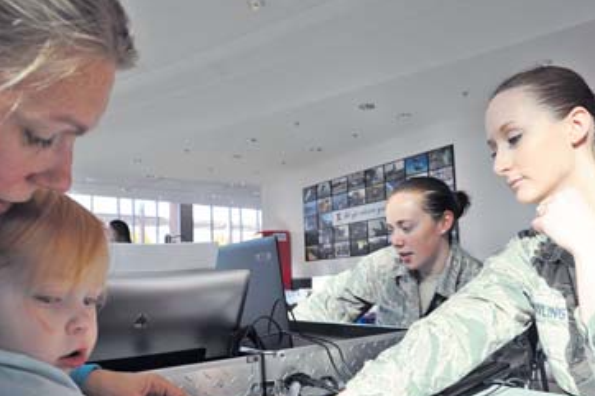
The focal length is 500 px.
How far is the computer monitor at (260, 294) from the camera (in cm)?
130.9
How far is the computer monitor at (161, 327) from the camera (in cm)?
96.8
